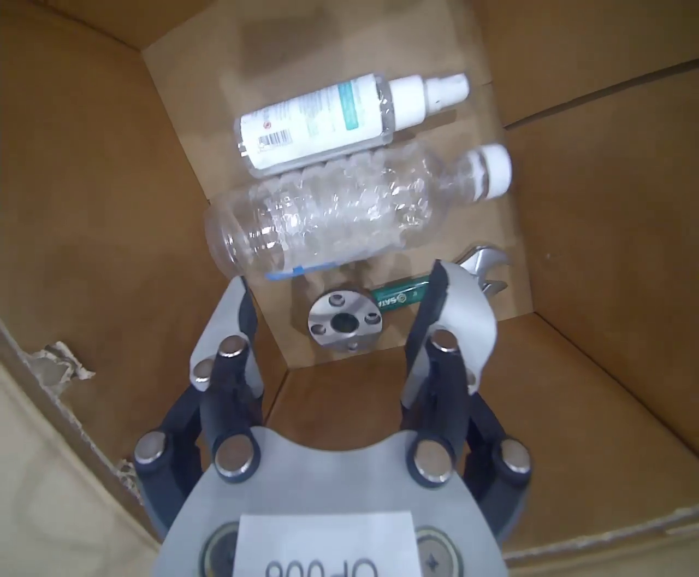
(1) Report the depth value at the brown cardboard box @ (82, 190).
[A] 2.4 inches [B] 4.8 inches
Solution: B
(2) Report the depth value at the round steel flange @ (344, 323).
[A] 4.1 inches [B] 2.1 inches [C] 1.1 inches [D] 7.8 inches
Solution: D
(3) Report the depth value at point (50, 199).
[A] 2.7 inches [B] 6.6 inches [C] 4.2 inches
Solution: C
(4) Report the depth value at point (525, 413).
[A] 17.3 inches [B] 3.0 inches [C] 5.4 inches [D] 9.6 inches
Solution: C
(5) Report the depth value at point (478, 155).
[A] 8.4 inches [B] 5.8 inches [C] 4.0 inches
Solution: B
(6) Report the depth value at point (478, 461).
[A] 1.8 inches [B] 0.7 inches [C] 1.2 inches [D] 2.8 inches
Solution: D
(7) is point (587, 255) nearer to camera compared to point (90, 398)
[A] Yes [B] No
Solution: B
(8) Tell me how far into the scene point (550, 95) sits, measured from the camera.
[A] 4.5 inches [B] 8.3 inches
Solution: A
